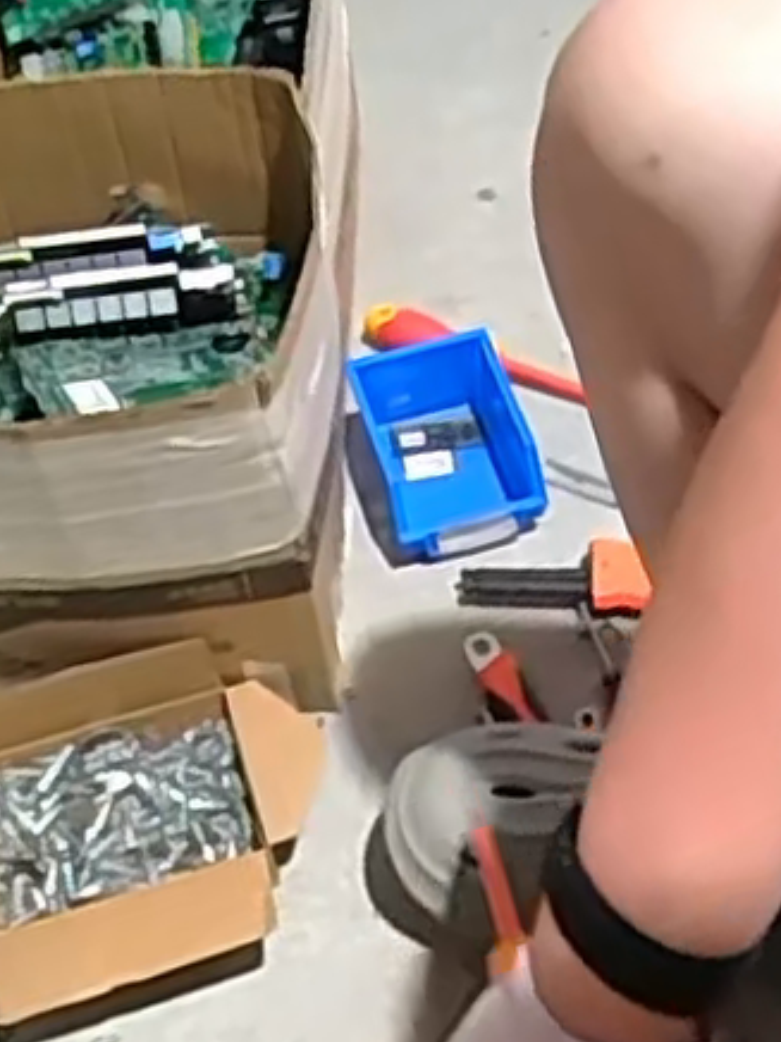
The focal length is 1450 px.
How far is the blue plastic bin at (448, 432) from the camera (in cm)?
103.5
